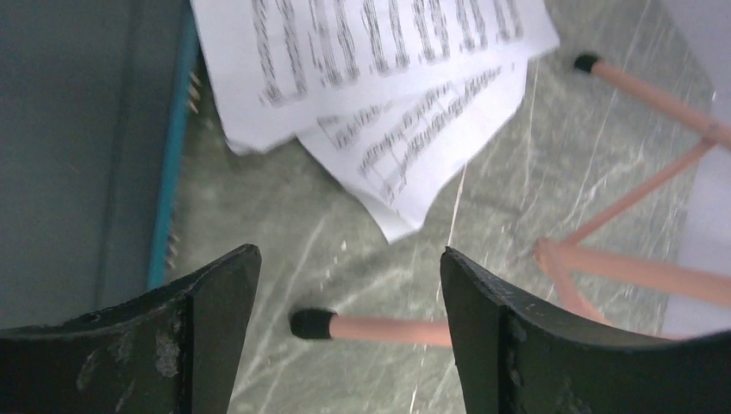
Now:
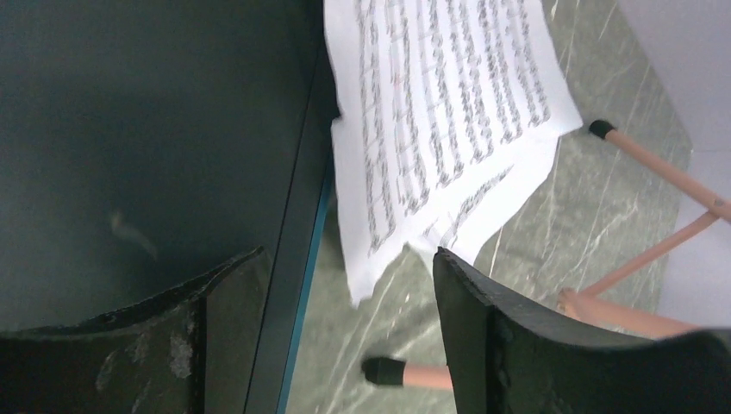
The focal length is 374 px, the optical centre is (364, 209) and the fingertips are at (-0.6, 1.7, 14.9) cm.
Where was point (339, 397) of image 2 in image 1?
[264, 352]
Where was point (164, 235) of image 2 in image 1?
out of view
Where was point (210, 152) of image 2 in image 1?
out of view
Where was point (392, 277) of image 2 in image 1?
[321, 222]
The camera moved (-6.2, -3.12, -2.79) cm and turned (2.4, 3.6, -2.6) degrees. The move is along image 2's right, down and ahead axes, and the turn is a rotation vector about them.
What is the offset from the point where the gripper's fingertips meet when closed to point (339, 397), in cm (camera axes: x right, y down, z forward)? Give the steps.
In image 1: (264, 352)
Lens distortion: small
Corrected for the turn = (264, 352) rotated by (-2.4, -3.6, 2.6) degrees = (229, 368)
Disparity in x = 229 - 339 = -110 px
Pixels from centre = 229 - 364 = -135 px
Depth = (focal length × move right - pixels from centre × move ahead) / disparity = (374 × (-6.2) - (-135) × (-2.79)) / (-110) = (-2318.8 - 376.65) / (-110) = -2695.45 / (-110) = 24.5 cm
Right of the camera = (x - centre x) × depth / focal length = (339 - 364) × 24.5 / 374 = -1.6 cm
Down from the camera = (y - centre y) × depth / focal length = (397 - 209) × 24.5 / 374 = 12.3 cm
From the fingertips = (right, down, depth) - fingertips = (-1.6, 12.3, 24.5) - (-0.6, 1.7, 14.9) = (-1.0, 10.6, 9.6) cm
Between the fingers? no
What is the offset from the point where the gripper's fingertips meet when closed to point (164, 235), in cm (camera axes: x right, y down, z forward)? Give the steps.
In image 1: out of view, so can't triangulate
Depth by eye ≈ 13.0 cm
Right of the camera = (x - centre x) × depth / focal length = (164 - 364) × 13.0 / 374 = -7.0 cm
Down from the camera = (y - centre y) × depth / focal length = (235 - 209) × 13.0 / 374 = 0.9 cm
From the fingertips = (right, down, depth) - fingertips = (-7.0, 0.9, 13.0) - (-0.6, 1.7, 14.9) = (-6.4, -0.8, -1.9) cm
Between the fingers? no
